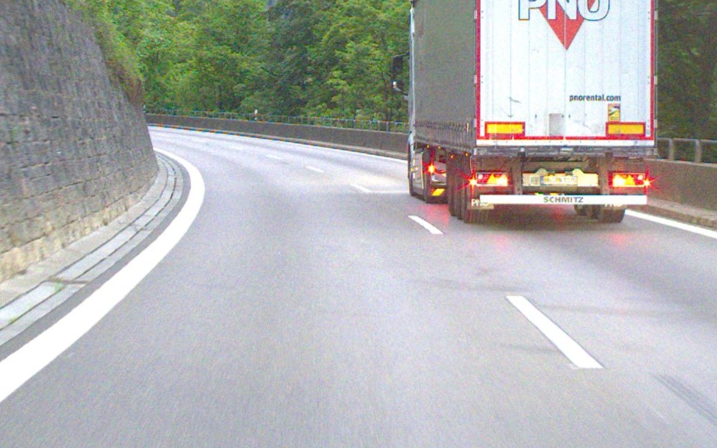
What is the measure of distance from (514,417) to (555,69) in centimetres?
2039

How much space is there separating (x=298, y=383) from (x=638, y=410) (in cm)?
219

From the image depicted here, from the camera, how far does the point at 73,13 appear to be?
33.9m

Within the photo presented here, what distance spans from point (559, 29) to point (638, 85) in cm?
132

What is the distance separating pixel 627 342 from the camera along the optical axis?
17002 millimetres

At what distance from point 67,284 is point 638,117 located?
41.1ft

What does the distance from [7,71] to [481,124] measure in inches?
492

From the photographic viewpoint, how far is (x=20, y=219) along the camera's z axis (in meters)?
22.8

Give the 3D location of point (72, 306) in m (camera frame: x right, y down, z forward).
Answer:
(-2.33, 0.67, 19.79)

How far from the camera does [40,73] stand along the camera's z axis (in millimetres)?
27573

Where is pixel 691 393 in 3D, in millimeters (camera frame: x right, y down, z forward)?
(1881, 954, 13727)

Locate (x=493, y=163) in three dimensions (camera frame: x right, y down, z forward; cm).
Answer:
(194, -85, 3476)

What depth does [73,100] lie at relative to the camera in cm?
3077

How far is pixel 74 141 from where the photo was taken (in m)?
29.5

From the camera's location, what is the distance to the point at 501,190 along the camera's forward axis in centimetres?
3489

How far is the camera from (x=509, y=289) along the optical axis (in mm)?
22242

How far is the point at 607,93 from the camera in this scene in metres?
32.6

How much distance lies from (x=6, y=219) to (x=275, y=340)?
17.8 ft
